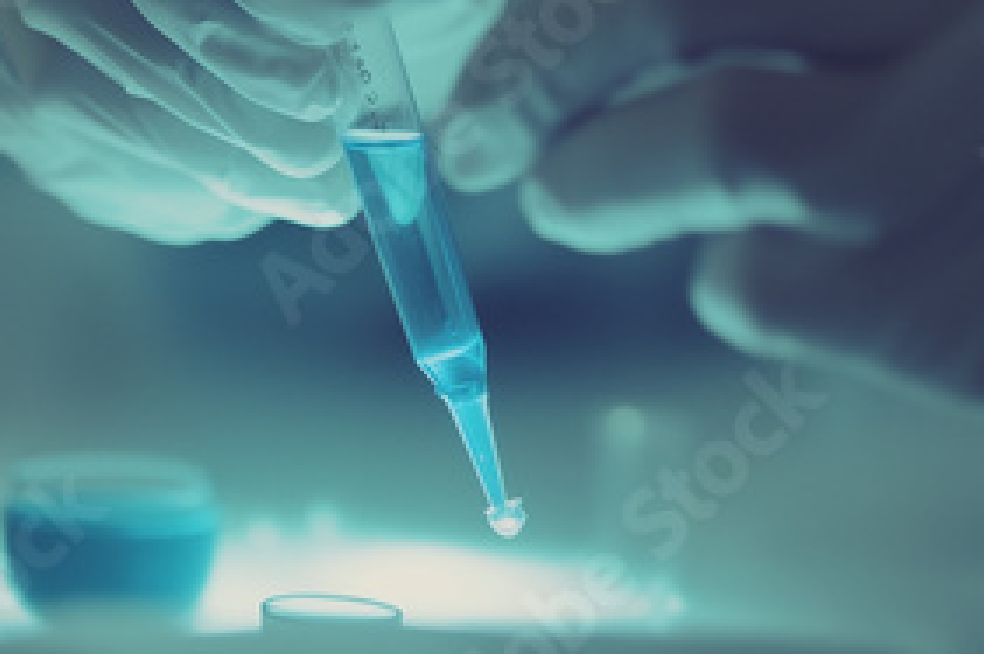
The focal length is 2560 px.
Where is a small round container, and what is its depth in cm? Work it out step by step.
Pixel: (110, 529)
Edge pixels: (1, 522), (218, 536)
Apparent size = √((218 - 1)² + (536 - 522)²) = 217 px
Actual size ≈ 3.6 cm
Distance = focal length · actual size / apparent size = 2560 · 3.6 / 217 = 42.5 cm
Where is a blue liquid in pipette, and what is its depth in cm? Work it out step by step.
Pixel: (432, 295)
Edge pixels: (376, 134), (513, 533)
Apparent size = √((513 - 376)² + (533 - 134)²) = 422 px
Actual size ≈ 6.2 cm
Distance = focal length · actual size / apparent size = 2560 · 6.2 / 422 = 37.6 cm
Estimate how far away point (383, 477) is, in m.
0.465
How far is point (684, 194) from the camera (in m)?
0.324
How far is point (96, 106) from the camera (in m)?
0.442
